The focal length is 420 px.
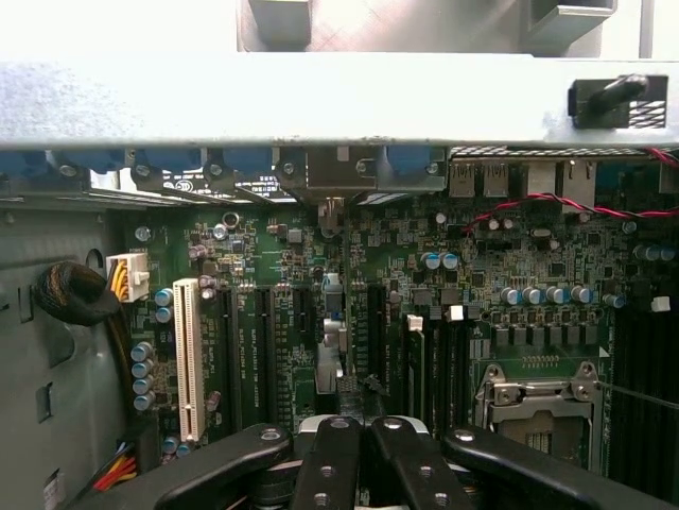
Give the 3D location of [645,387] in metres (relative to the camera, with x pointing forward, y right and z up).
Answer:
(0.242, 0.180, -0.075)

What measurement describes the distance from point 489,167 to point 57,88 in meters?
0.189

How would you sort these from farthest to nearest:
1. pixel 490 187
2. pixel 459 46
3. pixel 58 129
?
pixel 459 46 → pixel 490 187 → pixel 58 129

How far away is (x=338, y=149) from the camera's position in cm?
11.5

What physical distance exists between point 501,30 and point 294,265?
0.589 feet

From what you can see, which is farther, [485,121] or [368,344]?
[368,344]

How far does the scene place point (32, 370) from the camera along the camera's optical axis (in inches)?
6.43

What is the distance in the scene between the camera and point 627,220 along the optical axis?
234 mm

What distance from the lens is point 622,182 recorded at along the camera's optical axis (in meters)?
0.228

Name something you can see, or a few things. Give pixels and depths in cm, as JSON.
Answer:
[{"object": "processor socket", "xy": [541, 409], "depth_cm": 23.7}, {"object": "gpu", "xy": [330, 357], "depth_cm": 18.8}, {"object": "green motherboard", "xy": [530, 267], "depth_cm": 23.4}]

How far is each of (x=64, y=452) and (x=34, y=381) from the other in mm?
40

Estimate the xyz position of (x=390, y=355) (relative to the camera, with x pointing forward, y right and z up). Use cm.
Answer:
(23.4, 2.9, -5.3)

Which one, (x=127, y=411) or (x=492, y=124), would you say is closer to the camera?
(x=492, y=124)

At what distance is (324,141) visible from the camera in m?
0.079

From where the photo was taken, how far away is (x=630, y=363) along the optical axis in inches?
9.48

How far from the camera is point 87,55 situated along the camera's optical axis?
0.074 metres

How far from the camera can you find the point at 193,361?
220 millimetres

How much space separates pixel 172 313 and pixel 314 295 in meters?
0.077
